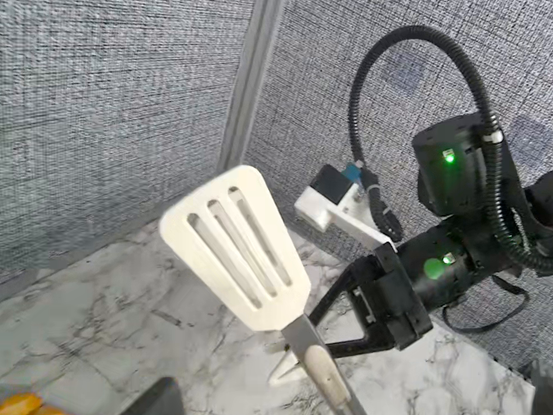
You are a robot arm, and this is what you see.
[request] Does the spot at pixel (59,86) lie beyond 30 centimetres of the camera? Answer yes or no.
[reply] Yes
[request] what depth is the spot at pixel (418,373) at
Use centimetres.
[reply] 56.6 centimetres or so.
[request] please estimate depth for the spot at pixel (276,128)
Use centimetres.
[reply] 78.1 centimetres, roughly.
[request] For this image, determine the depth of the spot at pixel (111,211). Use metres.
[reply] About 0.658 metres from the camera.
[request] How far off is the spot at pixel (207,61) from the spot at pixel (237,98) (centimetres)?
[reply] My estimate is 12.1 centimetres.
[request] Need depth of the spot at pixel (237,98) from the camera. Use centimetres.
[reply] That's 77.9 centimetres.
